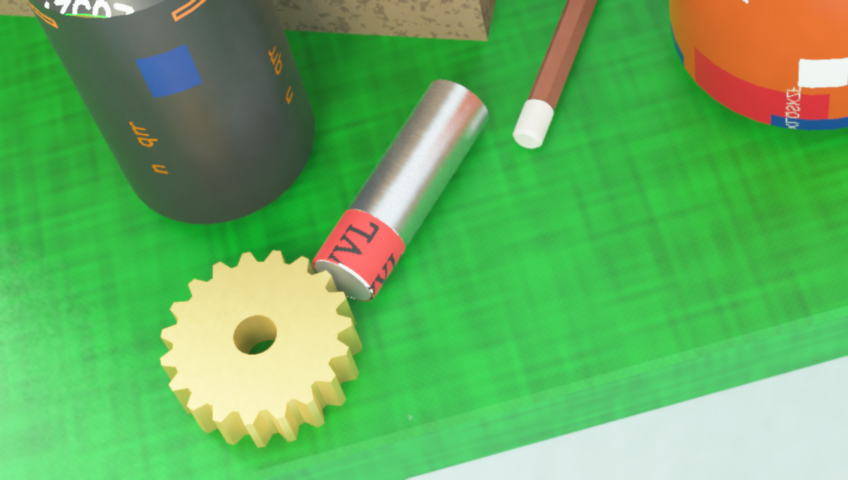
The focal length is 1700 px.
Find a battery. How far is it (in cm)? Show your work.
Pixel: (401, 189)
Edge pixels: (337, 288), (469, 90)
Apparent size = √((469 - 337)² + (288 - 90)²) = 238 px
Real size ≈ 7.2 cm
Depth = focal length × real size / apparent size = 1700 × 7.2 / 238 = 51.4 cm
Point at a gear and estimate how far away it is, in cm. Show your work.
Pixel: (274, 374)
Edge pixels: (170, 386), (351, 313)
Apparent size = √((351 - 170)² + (386 - 313)²) = 195 px
Real size ≈ 5.6 cm
Depth = focal length × real size / apparent size = 1700 × 5.6 / 195 = 48.8 cm
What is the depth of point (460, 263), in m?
0.507
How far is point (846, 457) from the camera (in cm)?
111.2
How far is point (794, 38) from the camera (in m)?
0.469
